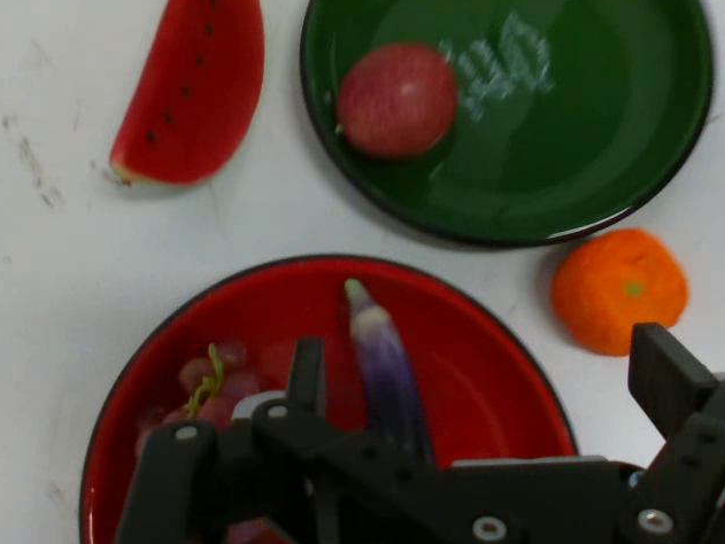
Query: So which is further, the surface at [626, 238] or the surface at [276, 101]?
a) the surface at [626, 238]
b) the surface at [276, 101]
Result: b
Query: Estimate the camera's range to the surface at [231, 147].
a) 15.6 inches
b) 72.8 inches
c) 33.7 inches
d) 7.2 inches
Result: a
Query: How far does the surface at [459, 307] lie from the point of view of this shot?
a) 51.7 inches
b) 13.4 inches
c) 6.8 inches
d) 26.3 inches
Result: b
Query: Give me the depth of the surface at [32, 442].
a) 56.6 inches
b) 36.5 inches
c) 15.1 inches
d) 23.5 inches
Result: c
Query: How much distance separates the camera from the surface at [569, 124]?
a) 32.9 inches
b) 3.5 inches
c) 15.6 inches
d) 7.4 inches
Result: c
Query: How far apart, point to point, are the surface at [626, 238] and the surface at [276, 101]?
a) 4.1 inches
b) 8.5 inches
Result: b
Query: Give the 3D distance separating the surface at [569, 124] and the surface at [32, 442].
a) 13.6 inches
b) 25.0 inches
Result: a
